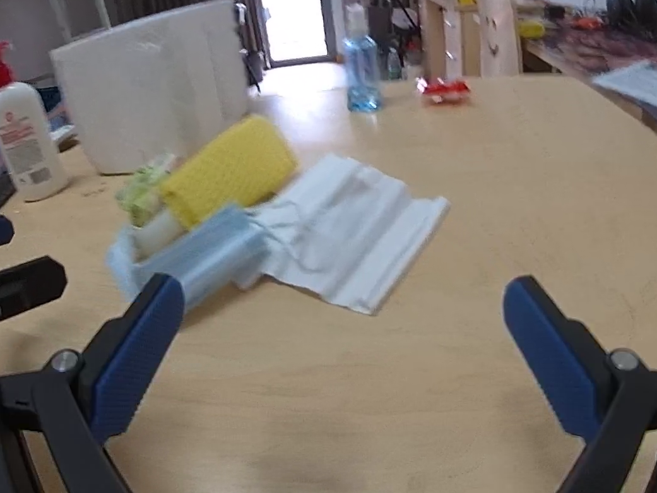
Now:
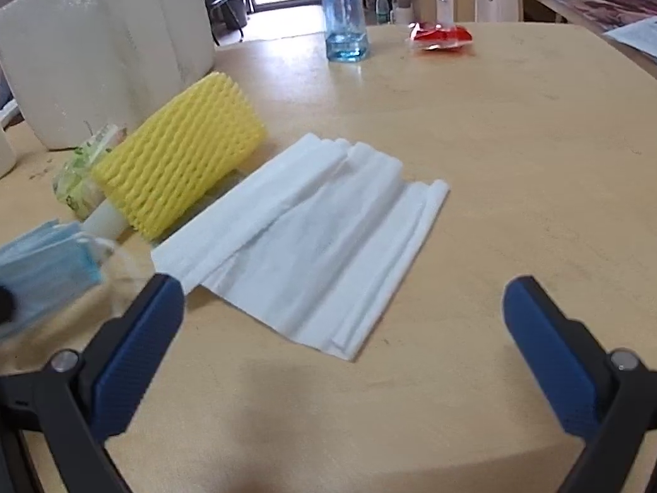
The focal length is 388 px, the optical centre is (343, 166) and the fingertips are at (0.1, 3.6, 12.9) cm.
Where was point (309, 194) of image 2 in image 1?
[338, 201]
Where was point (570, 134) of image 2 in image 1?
[551, 164]
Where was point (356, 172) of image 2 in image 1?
[370, 188]
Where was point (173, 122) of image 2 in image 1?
[229, 148]
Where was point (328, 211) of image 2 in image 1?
[351, 214]
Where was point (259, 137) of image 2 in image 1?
[293, 167]
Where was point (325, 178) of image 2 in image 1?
[347, 191]
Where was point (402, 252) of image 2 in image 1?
[410, 245]
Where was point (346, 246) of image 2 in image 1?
[366, 239]
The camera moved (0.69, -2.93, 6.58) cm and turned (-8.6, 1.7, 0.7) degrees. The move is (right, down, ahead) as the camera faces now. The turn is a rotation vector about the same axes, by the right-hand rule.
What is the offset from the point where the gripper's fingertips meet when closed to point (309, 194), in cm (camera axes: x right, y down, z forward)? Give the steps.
In image 1: (338, 201)
Lens distortion: small
With the camera's turn undone = (338, 201) rotated by (8.6, -1.7, -0.7) degrees = (327, 143)
Shift in y = 143 - 194 = -51 px
Pixels from centre = 143 - 166 = -23 px
Depth = (focal length * move down - pixels from centre * move ahead) / shift = (388 * (-2.93) - (-23) * 6.58) / (-51) = (-1136.84 - (-151.34)) / (-51) = -985.5 / (-51) = 19.3 cm
Right of the camera = (x - centre x) * depth / focal length = (309 - 343) * 19.3 / 388 = -1.7 cm
Down from the camera = (y - centre y) * depth / focal length = (194 - 166) * 19.3 / 388 = 1.4 cm
From the fingertips = (right, down, depth) - fingertips = (-1.7, 1.4, 19.3) - (0.1, 3.6, 12.9) = (-1.8, -2.2, 6.4) cm
Between the fingers? no
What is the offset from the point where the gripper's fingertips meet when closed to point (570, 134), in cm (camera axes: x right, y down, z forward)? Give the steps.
In image 1: (551, 164)
Lens distortion: too large to triangulate
Estimated depth: about 25.5 cm
Right of the camera: about 17.1 cm
Down from the camera: about -2.4 cm
From the fingertips = (right, down, depth) - fingertips = (17.1, -2.4, 25.5) - (0.1, 3.6, 12.9) = (17.0, -6.0, 12.6) cm
Between the fingers? no
